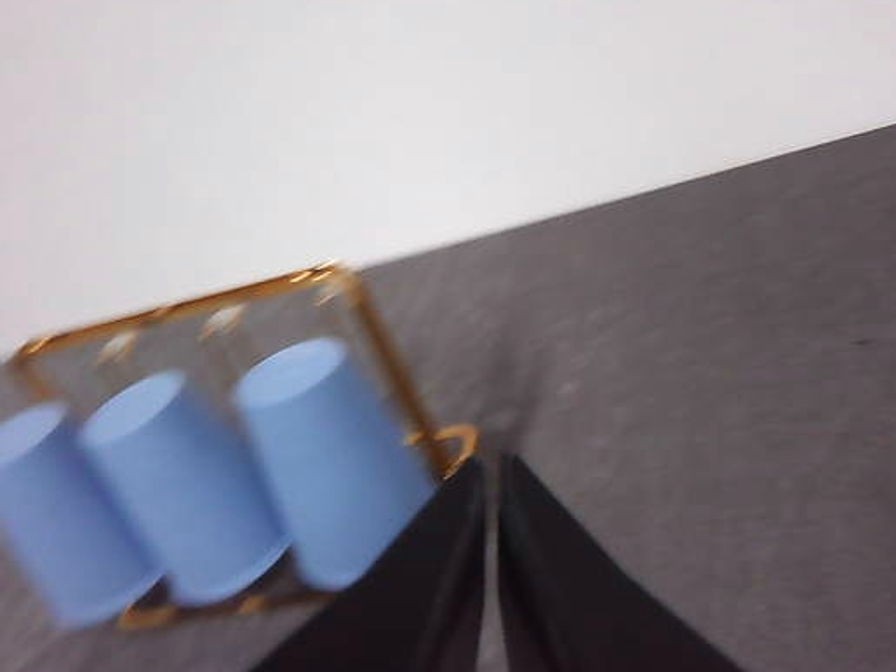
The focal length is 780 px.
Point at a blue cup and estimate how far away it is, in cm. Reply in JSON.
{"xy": [26, 470], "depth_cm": 41.3}
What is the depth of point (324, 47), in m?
0.74
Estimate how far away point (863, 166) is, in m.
0.65
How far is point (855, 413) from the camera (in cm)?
43.4
